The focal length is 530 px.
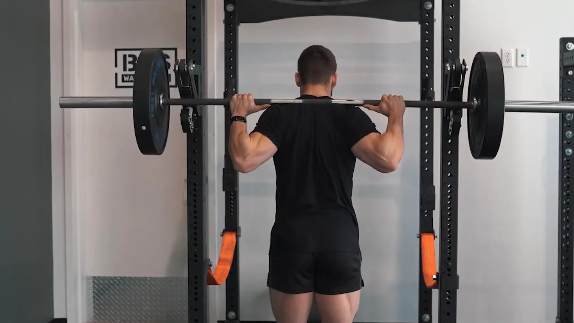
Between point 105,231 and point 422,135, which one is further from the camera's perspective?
point 105,231

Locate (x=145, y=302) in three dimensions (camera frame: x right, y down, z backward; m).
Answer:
(-0.84, 0.84, -3.22)

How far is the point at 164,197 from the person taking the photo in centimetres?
315

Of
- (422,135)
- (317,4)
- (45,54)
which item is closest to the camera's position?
(317,4)

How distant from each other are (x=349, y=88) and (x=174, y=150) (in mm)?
1077

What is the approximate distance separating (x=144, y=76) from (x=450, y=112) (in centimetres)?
107

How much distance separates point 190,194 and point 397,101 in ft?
2.70

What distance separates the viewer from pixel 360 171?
297 centimetres

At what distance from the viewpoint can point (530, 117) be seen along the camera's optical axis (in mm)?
2847

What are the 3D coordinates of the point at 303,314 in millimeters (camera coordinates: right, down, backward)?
(55, 519, -1800)

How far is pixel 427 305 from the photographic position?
106 inches

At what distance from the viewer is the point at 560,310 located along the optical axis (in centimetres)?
264

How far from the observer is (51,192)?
3112 mm

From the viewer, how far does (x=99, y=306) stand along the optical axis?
3264 mm

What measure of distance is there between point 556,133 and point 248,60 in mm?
1757

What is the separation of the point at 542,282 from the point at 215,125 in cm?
204

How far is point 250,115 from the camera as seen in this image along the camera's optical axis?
10.1 ft

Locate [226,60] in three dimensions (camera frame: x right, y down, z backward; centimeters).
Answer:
(-30, -50, -264)

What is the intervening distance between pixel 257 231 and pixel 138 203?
0.73m

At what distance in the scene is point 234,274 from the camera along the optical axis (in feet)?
9.11

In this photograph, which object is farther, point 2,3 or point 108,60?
point 108,60

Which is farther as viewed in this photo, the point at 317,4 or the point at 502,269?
the point at 502,269

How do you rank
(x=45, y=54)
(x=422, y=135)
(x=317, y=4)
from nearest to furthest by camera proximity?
(x=317, y=4)
(x=422, y=135)
(x=45, y=54)
